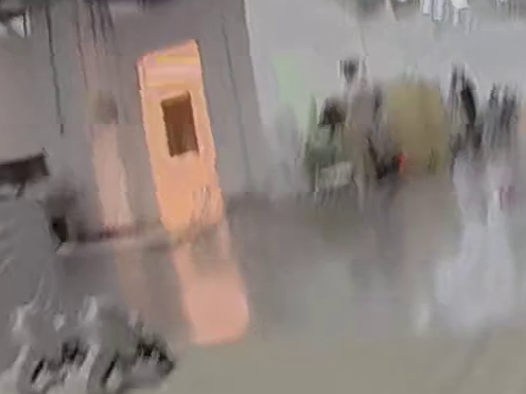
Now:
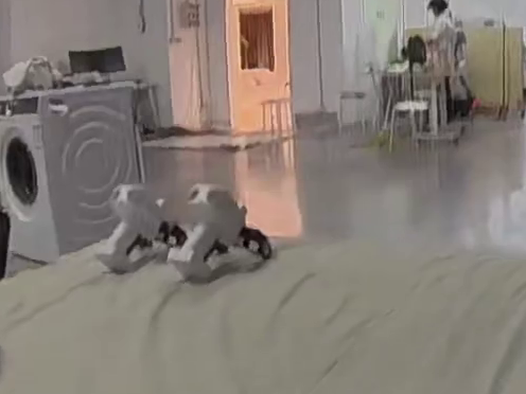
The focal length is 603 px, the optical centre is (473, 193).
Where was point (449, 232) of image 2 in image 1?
[395, 297]
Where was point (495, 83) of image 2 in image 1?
[420, 137]
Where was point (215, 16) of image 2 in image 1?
[133, 108]
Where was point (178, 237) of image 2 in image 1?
[79, 358]
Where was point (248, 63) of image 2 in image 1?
[175, 150]
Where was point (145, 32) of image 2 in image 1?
[65, 134]
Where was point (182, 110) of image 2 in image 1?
[112, 210]
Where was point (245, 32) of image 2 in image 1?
[167, 119]
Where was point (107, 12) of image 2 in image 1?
[26, 117]
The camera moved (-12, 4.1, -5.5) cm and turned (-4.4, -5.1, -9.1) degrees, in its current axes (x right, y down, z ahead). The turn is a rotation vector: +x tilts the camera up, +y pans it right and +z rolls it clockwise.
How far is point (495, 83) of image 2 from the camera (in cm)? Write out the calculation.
Match in image 1: (420, 137)
Lens distortion: small
With the camera's turn undone = (420, 137) rotated by (4.4, 5.1, 9.1) degrees = (487, 87)
Disparity in x = 487 - 495 = -8 px, too small to triangulate
Depth ≈ 727.0 cm
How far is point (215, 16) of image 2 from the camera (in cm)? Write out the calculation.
Match in image 1: (133, 108)
Lens distortion: too large to triangulate
Depth ≈ 743.1 cm
